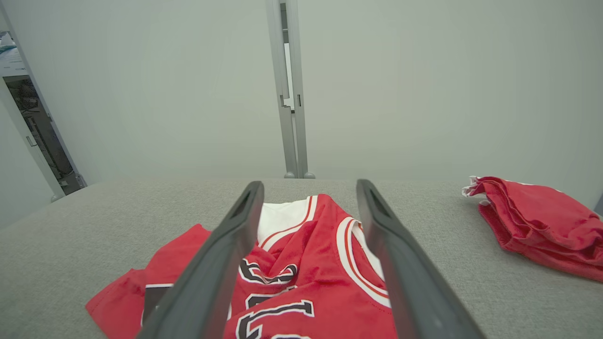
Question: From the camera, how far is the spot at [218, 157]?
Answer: 84.8 cm

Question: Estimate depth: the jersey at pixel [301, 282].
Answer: 21.2 cm

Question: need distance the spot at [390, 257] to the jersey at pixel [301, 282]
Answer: 16.2 cm

